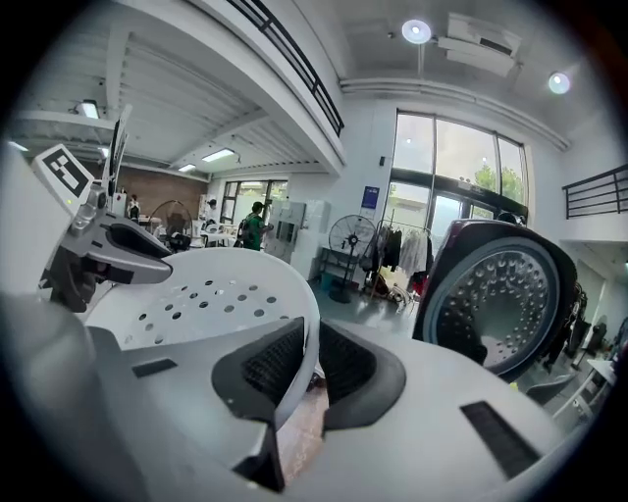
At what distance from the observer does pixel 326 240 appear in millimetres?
3138

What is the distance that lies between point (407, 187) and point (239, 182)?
5211mm

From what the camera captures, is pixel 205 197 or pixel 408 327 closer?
pixel 408 327

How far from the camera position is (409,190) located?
268.3 cm

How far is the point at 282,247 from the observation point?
323.5cm

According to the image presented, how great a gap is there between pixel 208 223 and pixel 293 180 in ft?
8.26

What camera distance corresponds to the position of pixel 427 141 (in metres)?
2.38

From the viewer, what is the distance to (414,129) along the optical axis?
246.0 cm

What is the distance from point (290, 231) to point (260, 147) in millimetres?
1973

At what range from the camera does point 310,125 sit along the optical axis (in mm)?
1711

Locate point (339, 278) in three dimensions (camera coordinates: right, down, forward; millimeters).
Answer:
(503, 626, 2854)

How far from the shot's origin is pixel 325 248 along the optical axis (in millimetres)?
3022

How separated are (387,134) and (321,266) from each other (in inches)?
127.83

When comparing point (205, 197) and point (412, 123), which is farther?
point (205, 197)

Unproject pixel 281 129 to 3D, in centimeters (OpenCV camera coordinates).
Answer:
(-53.2, -193.6, 203.8)

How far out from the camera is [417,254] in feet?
7.37

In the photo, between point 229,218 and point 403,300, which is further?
point 229,218

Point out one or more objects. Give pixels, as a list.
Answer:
- white perforated tray [196, 294]
